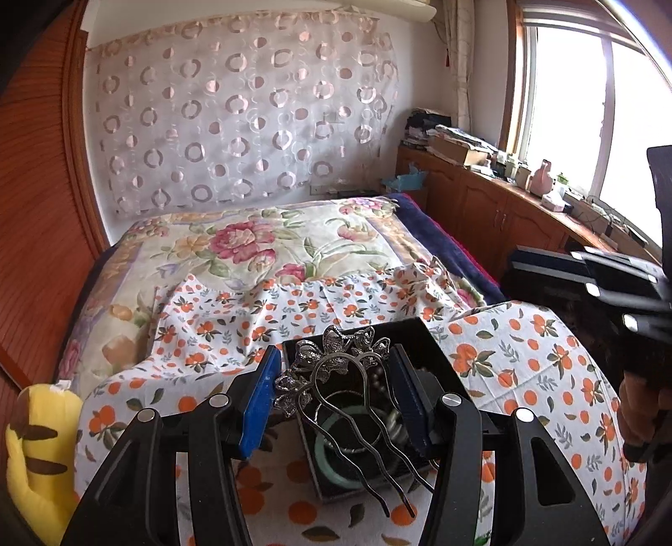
Give the 3D distance separating the spot at column 308, row 64 and the spot at column 530, row 200.

about 165.2 cm

Which one is more in the foreground, the spot at column 522, row 206 or the spot at column 436, row 216?

the spot at column 522, row 206

Give me the range from the camera to the spot at column 318, row 251.

about 91.3 cm

Tell me how far into the scene the spot at column 395, row 87 sits, measured from the camera.

about 156.4 cm

Nearer to camera: the spot at column 308, row 64, or the spot at column 530, row 200?

the spot at column 530, row 200

Work out how far the spot at column 531, row 200 is from the camera's viewpoint.

about 101.7 cm

